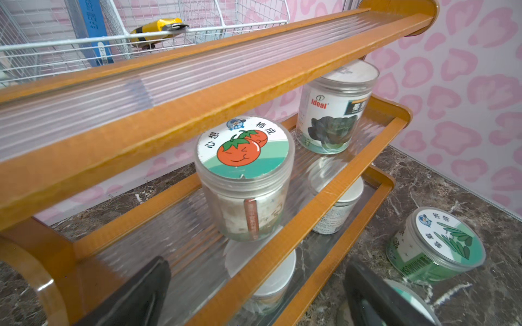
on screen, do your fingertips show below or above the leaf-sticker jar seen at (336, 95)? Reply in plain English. The fingertips appear below the leaf-sticker jar seen at (336, 95) in the 2D image.
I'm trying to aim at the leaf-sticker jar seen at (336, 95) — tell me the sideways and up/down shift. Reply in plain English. Correction is 3.7 inches to the right and 2.3 inches up.
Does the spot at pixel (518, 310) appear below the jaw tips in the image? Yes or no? Yes.
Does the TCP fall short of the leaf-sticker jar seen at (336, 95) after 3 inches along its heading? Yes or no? Yes
